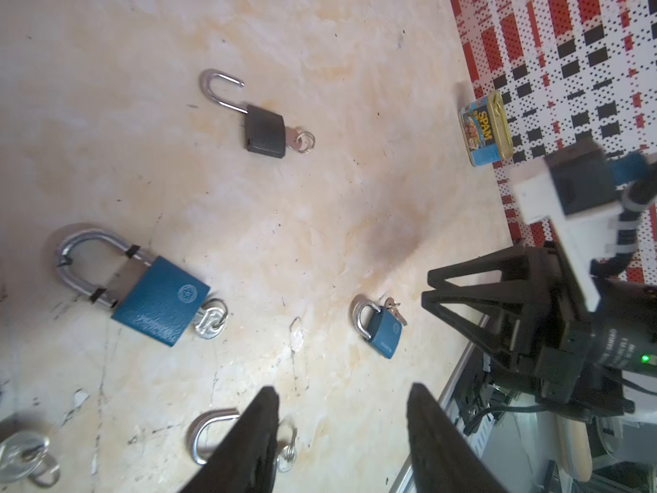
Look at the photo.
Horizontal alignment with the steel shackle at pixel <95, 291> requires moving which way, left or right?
left

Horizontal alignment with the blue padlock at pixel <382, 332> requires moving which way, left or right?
right

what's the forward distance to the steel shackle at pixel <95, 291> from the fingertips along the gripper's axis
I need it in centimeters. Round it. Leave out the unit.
6

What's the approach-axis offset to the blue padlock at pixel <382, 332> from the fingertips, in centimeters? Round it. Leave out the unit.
14

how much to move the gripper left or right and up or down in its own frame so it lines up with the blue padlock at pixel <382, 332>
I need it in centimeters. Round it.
4 to the right, 11 down

